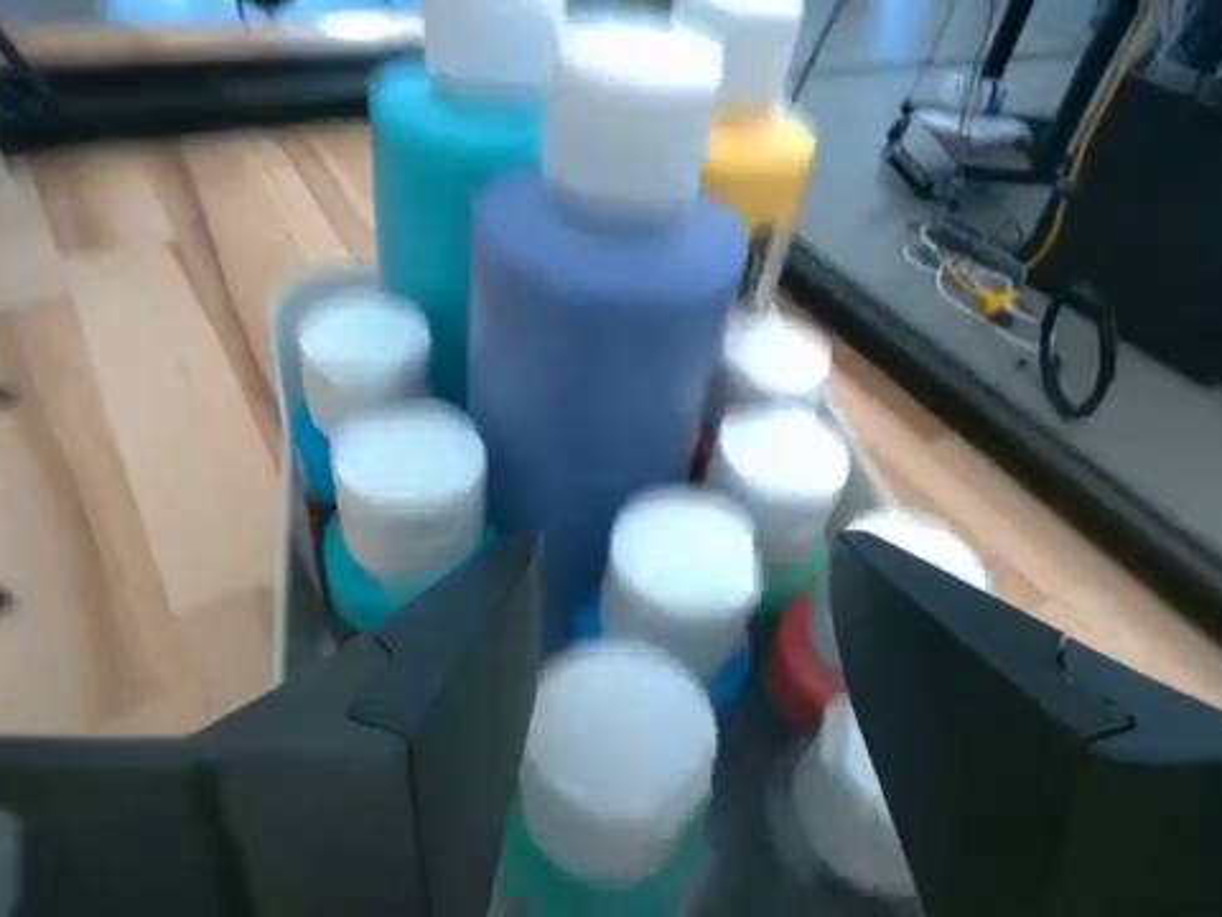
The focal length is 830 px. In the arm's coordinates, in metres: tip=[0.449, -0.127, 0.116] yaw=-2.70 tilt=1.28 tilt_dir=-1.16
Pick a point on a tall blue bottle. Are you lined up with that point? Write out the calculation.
Tall blue bottle: pixel (609, 258)
Spot straight below the gripper: (677, 689)
Gap right in the picture ≈ -0.016 m
Gap up in the picture ≈ 0.051 m
Picture right, in the arm's axes = (cos(yaw), sin(yaw)) = (cos(-2.70), sin(-2.70)) = (-0.904, -0.427)
Picture up, in the arm's axes = (-sin(yaw), cos(yaw)) = (0.427, -0.904)
Move = gap right * picture right + gap up * picture up = -0.016 * (-0.904, -0.427) + 0.051 * (0.427, -0.904) = (0.036, -0.039) m
Goal = tip + move = (0.449, -0.127) + (0.036, -0.039) = (0.485, -0.166) m
Length of the move = sqrt(0.036^2 + (-0.039)^2) = 0.053 m
Lined up (within 0.02 m)? 0.053 >= 0.02, so no
